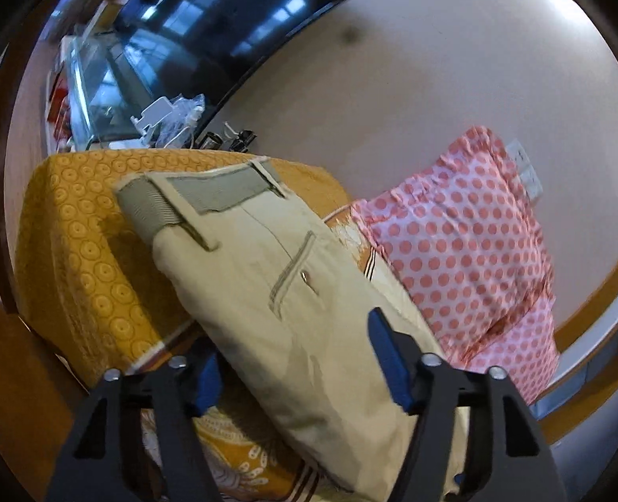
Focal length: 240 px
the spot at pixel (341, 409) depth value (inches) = 5.2
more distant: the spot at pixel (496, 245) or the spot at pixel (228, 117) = spot at pixel (228, 117)
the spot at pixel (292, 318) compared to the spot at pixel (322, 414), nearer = spot at pixel (322, 414)
